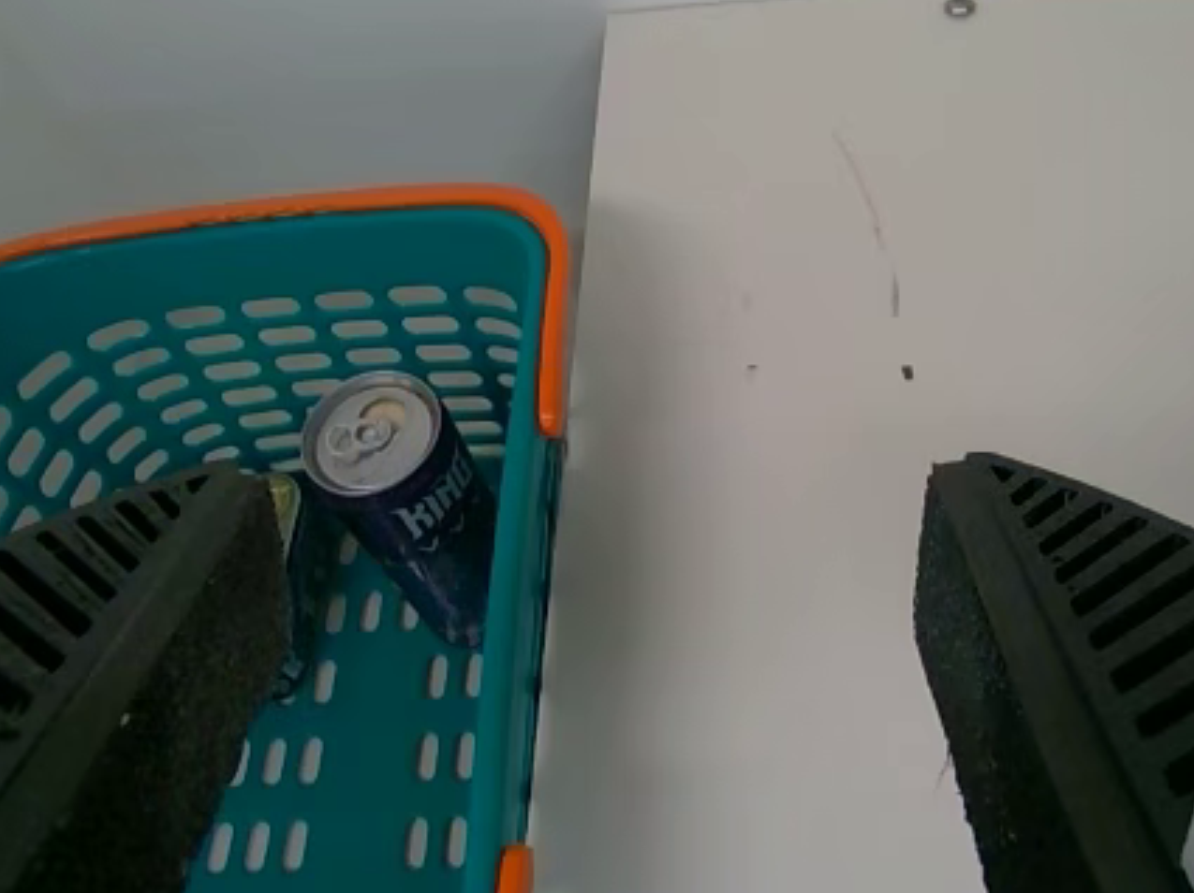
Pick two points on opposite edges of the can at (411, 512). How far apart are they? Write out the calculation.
Real size ≈ 5.1 cm
Endpoints: (366, 547), (474, 466)
Size in pixels = √((474 − 366)² + (547 − 466)²) = 135 px
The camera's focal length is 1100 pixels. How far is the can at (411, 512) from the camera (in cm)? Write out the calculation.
Depth = focal length × real size ÷ size in pixels = 1100 × 5.1 ÷ 135 = 41.6 cm
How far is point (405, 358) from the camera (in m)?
0.50
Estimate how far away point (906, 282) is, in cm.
43.1
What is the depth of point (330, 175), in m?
0.65
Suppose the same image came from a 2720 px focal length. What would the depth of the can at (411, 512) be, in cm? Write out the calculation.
Depth = focal length × real size ÷ size in pixels = 2720 × 5.1 ÷ 135 = 102.8 cm
